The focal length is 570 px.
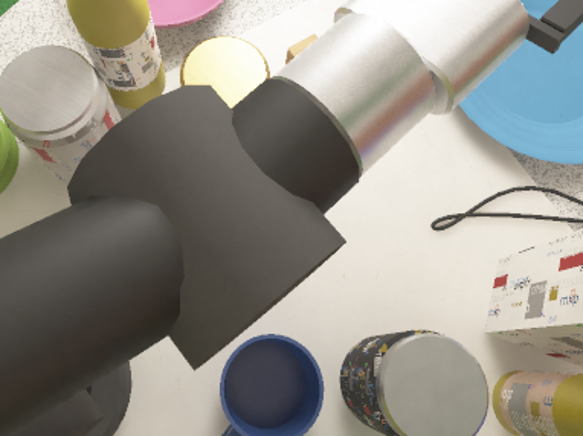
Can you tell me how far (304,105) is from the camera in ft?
0.85

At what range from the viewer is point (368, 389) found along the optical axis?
0.39 metres

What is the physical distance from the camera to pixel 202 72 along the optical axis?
1.693 feet

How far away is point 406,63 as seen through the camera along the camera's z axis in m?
0.27

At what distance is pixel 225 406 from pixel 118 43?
28.0 cm

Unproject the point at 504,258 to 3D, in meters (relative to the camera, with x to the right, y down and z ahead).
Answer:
(0.187, 0.034, 0.526)

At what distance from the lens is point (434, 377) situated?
0.38 meters

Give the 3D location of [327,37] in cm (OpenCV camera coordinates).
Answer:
(1.8, -9.1, 28.1)

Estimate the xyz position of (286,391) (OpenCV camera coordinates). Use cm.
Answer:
(-0.5, 14.3, 49.0)

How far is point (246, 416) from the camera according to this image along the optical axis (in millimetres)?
482

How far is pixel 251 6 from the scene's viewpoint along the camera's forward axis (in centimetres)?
57.8

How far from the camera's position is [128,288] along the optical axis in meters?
0.22

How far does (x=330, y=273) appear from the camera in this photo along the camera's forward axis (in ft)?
1.71

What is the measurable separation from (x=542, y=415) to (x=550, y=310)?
74 millimetres
